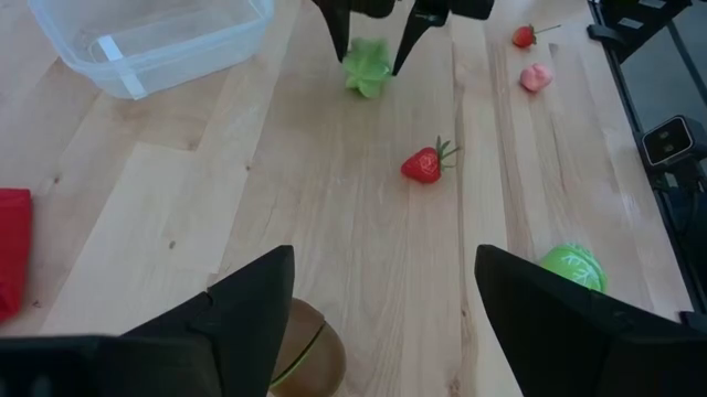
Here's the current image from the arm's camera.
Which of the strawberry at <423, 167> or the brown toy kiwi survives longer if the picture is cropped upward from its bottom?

the strawberry

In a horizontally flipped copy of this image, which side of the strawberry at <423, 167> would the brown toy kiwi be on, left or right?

right

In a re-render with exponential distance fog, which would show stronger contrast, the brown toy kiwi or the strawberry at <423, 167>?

the brown toy kiwi

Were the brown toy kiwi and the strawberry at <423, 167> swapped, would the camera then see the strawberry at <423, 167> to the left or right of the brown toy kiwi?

left

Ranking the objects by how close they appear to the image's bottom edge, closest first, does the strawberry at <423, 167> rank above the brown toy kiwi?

no

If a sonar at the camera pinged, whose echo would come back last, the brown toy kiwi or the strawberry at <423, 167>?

the strawberry

